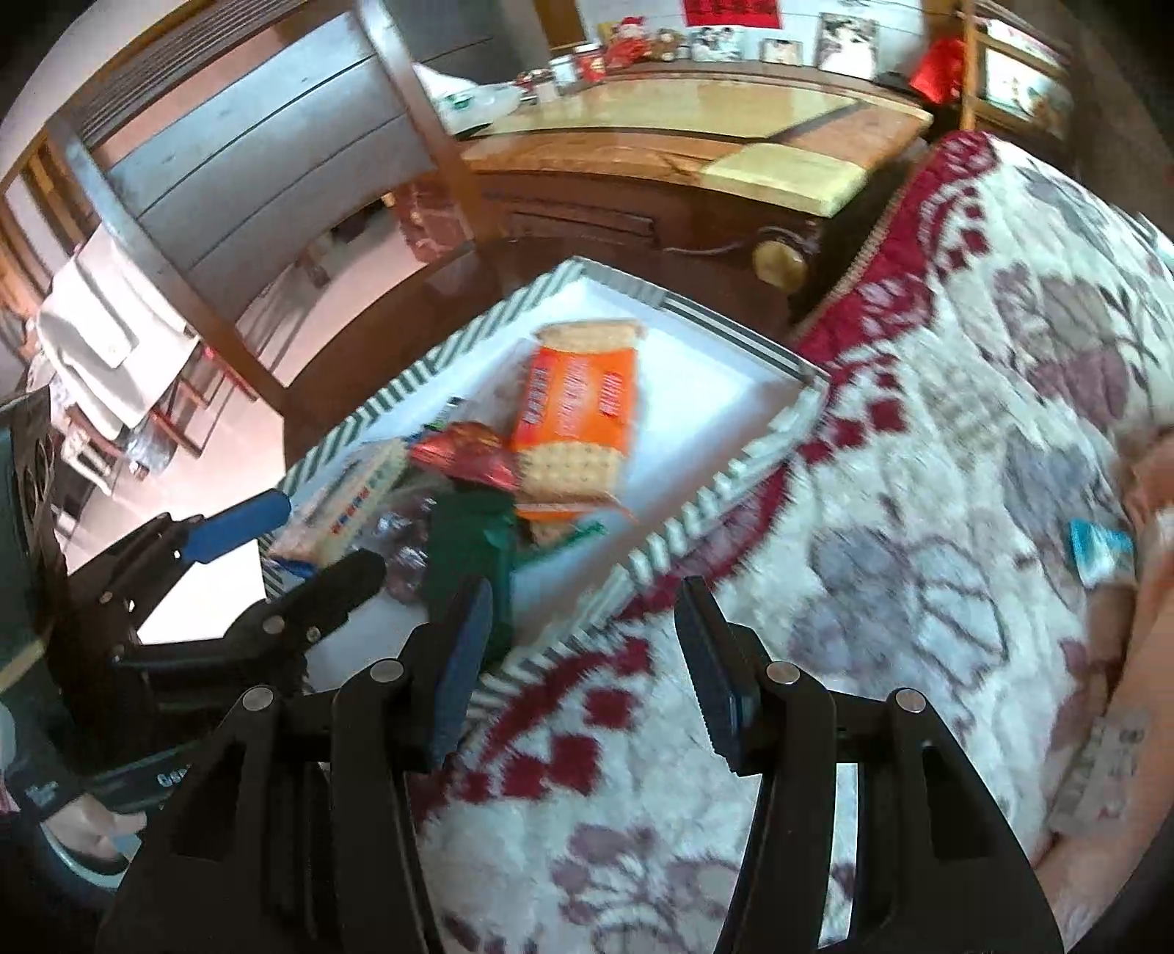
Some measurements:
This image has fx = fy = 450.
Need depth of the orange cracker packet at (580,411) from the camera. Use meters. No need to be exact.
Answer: 0.22 meters, roughly.
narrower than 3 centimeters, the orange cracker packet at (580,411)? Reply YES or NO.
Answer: NO
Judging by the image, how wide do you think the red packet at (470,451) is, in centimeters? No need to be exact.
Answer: Something like 3 centimeters.
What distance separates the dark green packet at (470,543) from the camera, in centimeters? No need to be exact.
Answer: The depth is 21 centimeters.
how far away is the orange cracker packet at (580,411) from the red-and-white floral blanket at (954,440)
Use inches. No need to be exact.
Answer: Around 9 inches.
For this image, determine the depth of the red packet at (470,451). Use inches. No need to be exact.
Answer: Roughly 8 inches from the viewpoint.
